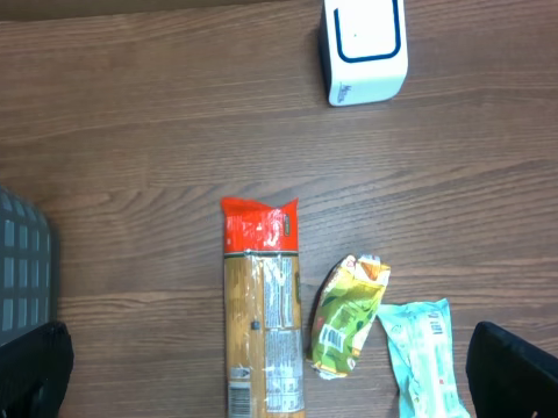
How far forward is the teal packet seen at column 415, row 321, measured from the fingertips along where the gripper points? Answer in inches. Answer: The teal packet seen at column 415, row 321: 9.8 in.
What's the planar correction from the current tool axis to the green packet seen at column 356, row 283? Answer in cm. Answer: You'd move 10.0 cm right and 17.8 cm down.
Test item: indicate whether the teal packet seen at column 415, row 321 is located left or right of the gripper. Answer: The teal packet seen at column 415, row 321? right.
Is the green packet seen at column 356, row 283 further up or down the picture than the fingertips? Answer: In the picture, the green packet seen at column 356, row 283 appears further up.
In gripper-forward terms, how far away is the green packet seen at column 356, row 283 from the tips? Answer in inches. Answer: Still 10.2 in.
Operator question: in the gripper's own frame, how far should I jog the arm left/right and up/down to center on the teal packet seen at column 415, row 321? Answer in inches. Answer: Move the gripper 6.6 in right and 8.7 in down.
